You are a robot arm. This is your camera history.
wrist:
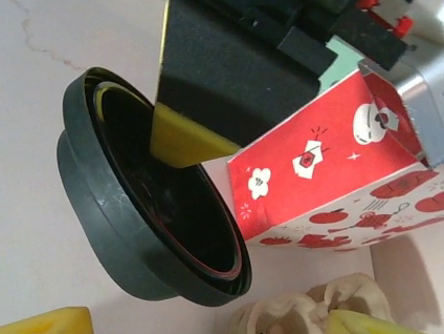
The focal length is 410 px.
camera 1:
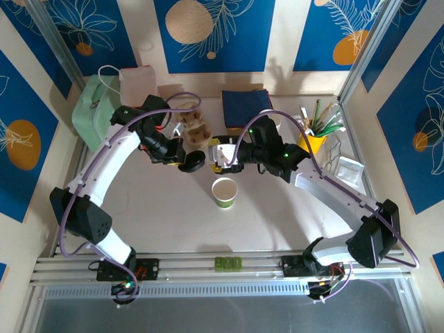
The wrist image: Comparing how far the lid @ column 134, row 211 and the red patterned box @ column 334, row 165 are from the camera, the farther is the red patterned box.
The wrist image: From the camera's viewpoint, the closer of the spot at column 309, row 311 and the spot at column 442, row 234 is the spot at column 309, row 311.
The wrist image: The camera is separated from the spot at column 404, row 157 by 34.2 centimetres.
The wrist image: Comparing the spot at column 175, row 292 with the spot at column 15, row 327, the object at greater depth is the spot at column 175, row 292.
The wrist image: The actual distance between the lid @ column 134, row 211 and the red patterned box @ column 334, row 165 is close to 31.8 centimetres.
